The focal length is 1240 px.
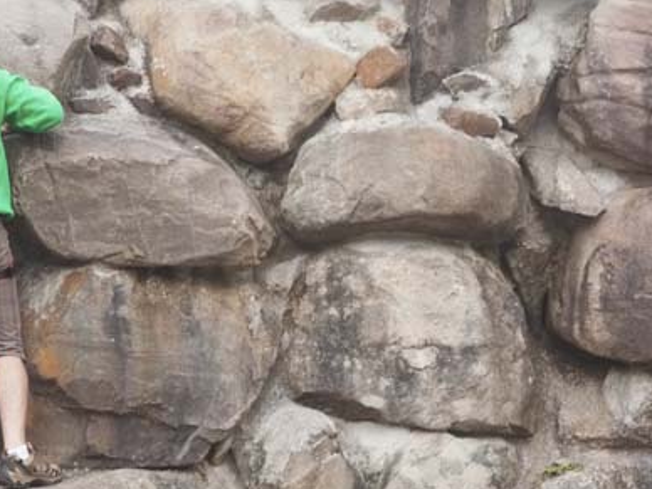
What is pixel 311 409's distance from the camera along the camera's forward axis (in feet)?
16.0

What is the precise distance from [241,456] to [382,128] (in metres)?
1.41

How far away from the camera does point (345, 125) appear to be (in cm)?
517

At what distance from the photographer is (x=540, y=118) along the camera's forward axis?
5473 mm

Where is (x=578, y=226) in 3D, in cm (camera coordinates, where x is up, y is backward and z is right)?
(8, -529, 105)

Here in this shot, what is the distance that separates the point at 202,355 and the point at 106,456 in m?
0.52

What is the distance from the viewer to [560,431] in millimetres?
5100

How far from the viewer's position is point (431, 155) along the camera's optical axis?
4.93 meters

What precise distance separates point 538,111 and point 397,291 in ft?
3.69

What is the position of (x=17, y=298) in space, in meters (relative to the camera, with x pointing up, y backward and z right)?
(-0.21, -4.66, -1.18)

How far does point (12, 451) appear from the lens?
436 centimetres

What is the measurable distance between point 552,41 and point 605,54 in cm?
31

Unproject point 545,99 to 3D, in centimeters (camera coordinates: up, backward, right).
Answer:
(63, -544, 94)

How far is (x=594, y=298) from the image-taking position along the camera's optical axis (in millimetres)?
5059

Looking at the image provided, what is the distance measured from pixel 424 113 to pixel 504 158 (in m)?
0.41

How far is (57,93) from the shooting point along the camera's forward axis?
4.94 meters

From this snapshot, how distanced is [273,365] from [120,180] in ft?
3.12

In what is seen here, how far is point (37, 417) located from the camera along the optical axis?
4.64 m
